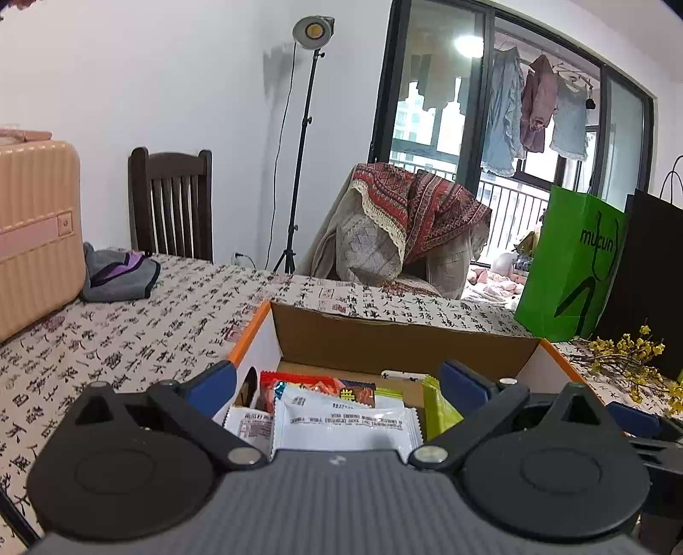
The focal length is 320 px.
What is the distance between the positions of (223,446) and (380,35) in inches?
80.61

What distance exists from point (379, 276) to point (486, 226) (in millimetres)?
470

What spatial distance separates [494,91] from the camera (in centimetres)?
200.6

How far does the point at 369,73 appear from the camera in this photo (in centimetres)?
152.2

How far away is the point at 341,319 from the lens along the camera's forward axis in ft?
1.055

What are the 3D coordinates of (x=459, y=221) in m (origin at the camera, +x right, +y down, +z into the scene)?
(0.409, -0.216, 1.017)

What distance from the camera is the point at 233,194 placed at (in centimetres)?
134.9

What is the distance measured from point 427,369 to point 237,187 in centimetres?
130.4

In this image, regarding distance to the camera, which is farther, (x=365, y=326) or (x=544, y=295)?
(x=544, y=295)

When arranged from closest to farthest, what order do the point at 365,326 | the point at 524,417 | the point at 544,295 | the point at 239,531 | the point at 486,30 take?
the point at 239,531
the point at 524,417
the point at 365,326
the point at 544,295
the point at 486,30

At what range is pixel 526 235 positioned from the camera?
3.310 meters

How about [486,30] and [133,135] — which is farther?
[486,30]

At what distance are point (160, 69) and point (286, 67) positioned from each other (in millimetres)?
1063

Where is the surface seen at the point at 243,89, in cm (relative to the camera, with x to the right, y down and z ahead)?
(-41.5, -85.0, 115.8)

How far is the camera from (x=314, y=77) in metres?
1.400

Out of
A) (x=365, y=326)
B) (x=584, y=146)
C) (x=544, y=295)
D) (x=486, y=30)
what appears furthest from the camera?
(x=584, y=146)

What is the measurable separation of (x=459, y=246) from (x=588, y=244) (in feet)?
2.270

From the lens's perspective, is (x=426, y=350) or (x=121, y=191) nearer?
(x=426, y=350)

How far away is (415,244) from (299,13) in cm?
148.3

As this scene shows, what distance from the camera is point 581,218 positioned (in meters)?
0.396

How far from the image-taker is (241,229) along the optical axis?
1530mm

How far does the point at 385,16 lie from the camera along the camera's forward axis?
54.55 inches

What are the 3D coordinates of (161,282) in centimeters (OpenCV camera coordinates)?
(-29.4, -0.3, 47.5)
